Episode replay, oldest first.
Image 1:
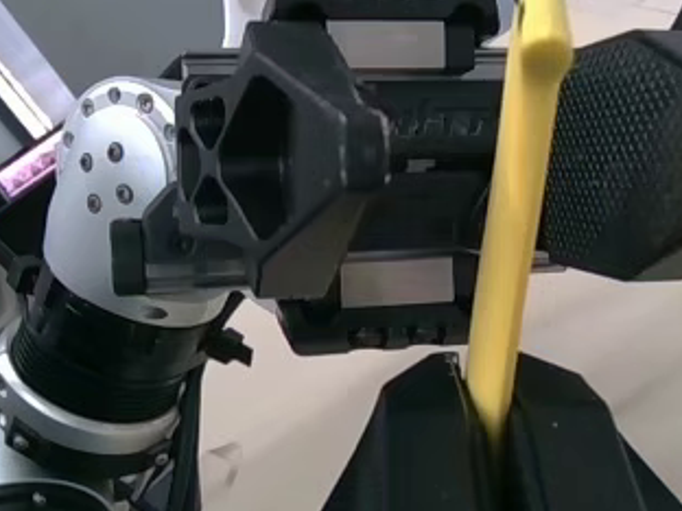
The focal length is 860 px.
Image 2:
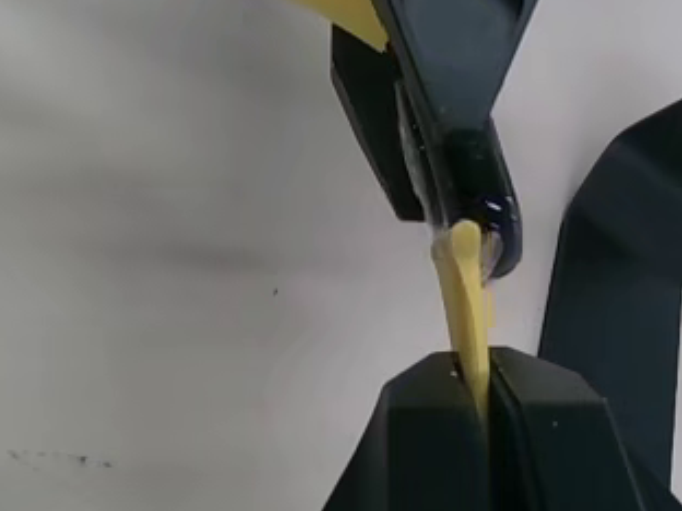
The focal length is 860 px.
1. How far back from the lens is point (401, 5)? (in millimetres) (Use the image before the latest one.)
It's 144 millimeters away.
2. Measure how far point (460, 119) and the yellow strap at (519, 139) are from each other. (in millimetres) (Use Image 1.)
72 millimeters or so.
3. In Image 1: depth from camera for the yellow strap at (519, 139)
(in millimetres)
Somewhere near 74 millimeters.
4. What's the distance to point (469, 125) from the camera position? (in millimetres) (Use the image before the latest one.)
I'd estimate 144 millimeters.
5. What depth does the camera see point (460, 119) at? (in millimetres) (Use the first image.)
144 millimeters from the camera.
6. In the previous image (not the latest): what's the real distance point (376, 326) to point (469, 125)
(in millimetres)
~38 millimeters
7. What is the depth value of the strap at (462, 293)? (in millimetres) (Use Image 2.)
Around 89 millimeters.
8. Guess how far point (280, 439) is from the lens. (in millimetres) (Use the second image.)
Maybe 175 millimeters.
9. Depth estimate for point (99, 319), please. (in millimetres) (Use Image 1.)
Its depth is about 267 millimeters.
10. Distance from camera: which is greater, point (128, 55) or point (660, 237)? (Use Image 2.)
Point (660, 237) is the farther one.
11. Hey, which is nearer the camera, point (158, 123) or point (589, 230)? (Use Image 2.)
That's point (158, 123).
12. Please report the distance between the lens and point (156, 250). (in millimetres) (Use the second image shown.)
About 175 millimeters.
